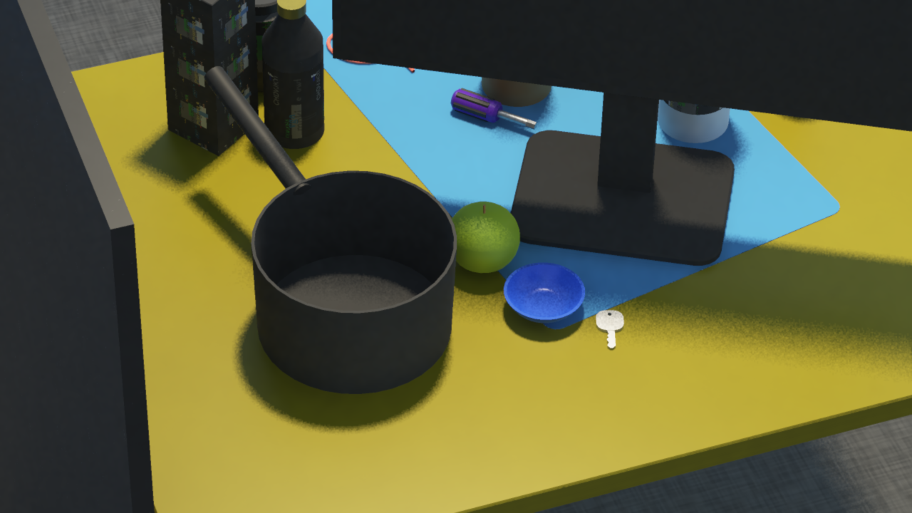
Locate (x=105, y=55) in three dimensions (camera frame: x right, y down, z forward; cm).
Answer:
(-50.2, -28.8, 463.7)

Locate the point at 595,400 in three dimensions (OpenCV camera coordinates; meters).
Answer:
(0.136, 0.140, 3.158)

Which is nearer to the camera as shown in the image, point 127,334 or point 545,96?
point 127,334

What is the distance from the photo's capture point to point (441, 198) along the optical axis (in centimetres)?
335.9

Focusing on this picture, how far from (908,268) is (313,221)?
608mm

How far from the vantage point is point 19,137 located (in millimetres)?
3023

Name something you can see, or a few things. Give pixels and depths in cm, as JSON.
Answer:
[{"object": "screwdriver", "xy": [484, 108], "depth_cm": 343.0}, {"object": "key", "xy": [610, 325], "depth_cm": 322.7}]

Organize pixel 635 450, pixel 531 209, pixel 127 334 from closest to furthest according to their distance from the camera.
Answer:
pixel 127 334, pixel 635 450, pixel 531 209

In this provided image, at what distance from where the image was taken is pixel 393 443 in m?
3.112

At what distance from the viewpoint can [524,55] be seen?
3243mm

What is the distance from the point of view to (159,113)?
3.447 m

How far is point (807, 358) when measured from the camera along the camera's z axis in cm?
320.3

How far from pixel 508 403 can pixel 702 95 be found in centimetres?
37.2

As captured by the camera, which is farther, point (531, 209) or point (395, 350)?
point (531, 209)

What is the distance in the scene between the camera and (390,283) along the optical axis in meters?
3.263

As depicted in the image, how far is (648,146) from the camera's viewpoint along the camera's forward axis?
3312 mm

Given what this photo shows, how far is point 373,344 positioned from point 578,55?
0.369m

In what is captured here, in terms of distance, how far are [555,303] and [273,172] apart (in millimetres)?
311
